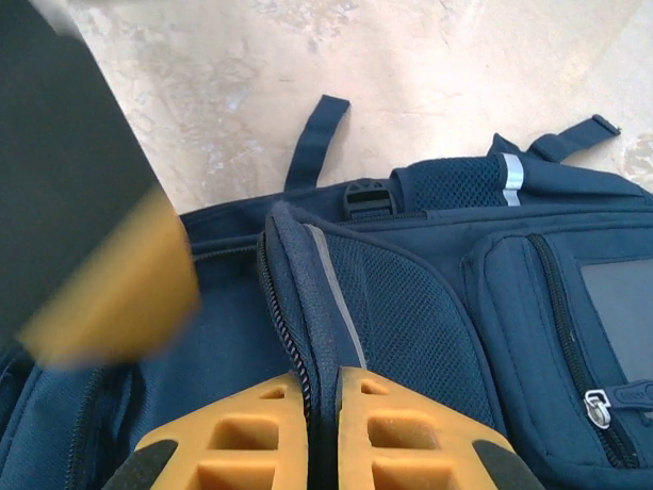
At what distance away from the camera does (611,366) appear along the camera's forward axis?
173 millimetres

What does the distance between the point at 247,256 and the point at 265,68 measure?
9.90 inches

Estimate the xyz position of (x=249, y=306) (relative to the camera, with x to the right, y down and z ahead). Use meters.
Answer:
(-0.033, 0.027, 0.182)

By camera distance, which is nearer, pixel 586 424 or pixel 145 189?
pixel 145 189

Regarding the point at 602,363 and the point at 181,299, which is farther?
the point at 602,363

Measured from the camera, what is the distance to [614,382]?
0.170 meters

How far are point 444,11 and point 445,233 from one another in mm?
346

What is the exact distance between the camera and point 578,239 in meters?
0.208

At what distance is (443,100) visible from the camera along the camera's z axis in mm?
373

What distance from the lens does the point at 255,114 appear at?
1.145 ft

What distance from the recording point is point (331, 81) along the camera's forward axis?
14.73 inches

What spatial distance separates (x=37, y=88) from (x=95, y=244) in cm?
2.6

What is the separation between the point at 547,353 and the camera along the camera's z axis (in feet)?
0.562

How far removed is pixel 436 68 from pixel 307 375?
37.8 cm

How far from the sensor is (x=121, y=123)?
0.234ft

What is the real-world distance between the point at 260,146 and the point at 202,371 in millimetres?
209

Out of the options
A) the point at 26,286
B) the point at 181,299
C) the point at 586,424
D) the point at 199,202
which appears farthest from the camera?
the point at 199,202

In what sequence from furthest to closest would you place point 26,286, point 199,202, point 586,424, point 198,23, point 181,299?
point 198,23, point 199,202, point 586,424, point 181,299, point 26,286

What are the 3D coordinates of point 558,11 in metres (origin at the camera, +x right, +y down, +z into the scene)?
(0.252, -0.253, 0.450)

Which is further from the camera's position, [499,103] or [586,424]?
[499,103]

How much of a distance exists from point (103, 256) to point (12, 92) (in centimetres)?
2.8

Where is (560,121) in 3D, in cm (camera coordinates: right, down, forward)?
(20.8, -10.9, 37.0)

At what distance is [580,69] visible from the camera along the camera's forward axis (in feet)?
1.331
